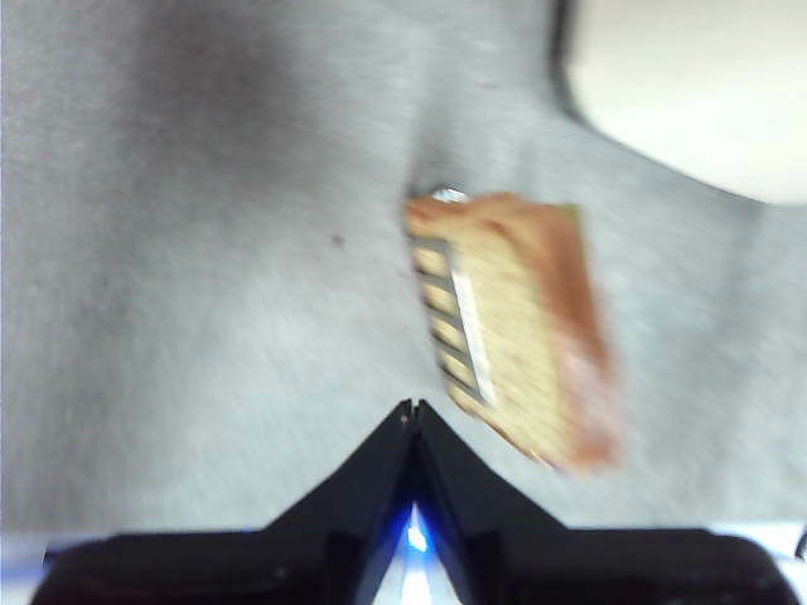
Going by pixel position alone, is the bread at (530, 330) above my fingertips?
yes

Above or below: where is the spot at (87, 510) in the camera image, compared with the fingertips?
below

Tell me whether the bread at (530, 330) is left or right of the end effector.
right

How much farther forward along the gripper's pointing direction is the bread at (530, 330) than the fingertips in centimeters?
7.6cm

